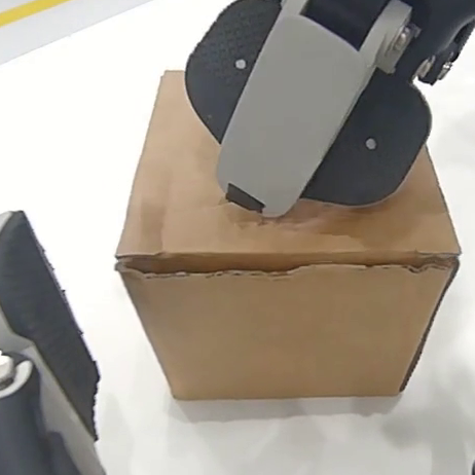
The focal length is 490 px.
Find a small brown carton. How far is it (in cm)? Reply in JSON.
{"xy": [286, 293], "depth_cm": 12.3}
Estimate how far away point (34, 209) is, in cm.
23.9
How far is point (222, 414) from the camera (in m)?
0.172
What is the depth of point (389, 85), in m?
0.117
